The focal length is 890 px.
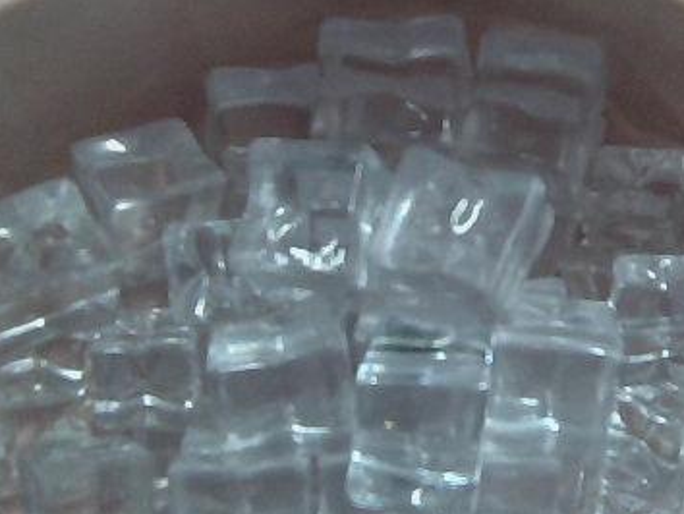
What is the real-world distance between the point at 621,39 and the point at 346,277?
58mm

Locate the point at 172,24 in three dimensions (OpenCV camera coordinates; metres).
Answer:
(-0.024, -0.034, 0.133)

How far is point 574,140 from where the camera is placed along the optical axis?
0.149 metres

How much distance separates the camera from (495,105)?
14.5cm

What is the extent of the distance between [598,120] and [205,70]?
6.9cm

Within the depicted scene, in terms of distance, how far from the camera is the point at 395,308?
0.496ft

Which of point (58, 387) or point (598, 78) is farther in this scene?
point (58, 387)

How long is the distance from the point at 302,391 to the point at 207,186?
0.132 ft

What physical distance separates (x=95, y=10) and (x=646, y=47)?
0.076m

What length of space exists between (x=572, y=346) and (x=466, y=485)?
3.2cm

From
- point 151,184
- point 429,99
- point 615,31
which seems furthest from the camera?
point 151,184

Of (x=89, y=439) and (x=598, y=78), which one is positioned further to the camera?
(x=89, y=439)

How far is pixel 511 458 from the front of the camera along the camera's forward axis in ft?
0.523

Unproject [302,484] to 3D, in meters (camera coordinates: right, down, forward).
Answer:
(-0.007, 0.041, 0.163)

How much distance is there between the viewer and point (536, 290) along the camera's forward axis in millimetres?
156

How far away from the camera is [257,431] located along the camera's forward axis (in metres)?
0.162

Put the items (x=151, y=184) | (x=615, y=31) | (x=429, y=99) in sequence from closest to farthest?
(x=615, y=31) < (x=429, y=99) < (x=151, y=184)

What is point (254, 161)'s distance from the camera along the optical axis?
0.490 ft

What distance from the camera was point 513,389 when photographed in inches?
6.09

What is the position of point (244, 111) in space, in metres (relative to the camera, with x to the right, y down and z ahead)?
(-0.017, -0.026, 0.161)

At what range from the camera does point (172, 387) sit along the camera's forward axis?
0.166 m

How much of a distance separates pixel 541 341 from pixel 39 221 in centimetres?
9.0

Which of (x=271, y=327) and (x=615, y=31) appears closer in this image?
(x=615, y=31)
